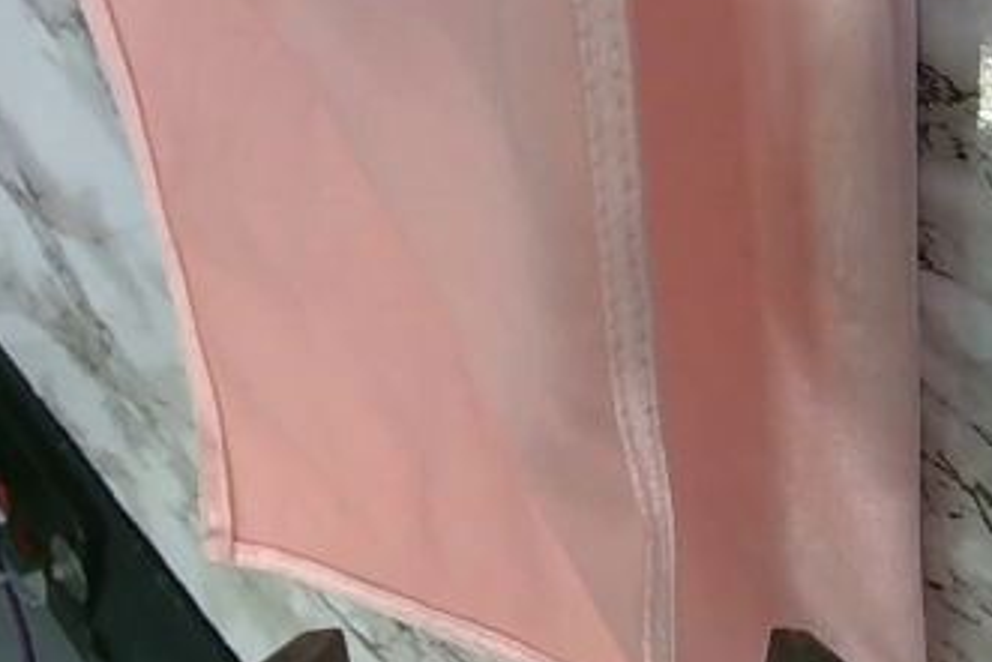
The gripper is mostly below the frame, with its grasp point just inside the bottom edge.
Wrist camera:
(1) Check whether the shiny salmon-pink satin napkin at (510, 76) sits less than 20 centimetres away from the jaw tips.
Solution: Yes.
